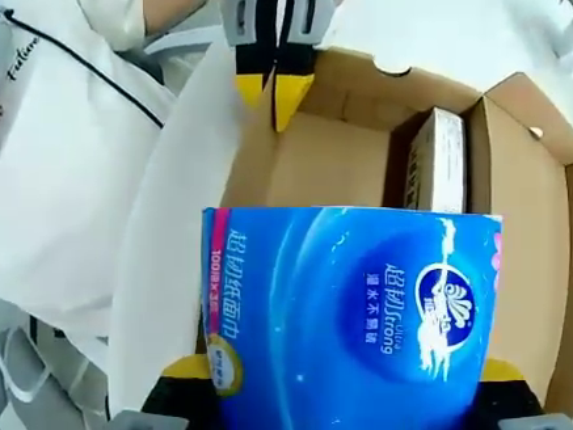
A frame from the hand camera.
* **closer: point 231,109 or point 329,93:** Point 329,93
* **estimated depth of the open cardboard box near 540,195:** 15.5 cm
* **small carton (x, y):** 435,163
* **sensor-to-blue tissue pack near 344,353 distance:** 6.1 cm
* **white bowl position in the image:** No white bowl visible
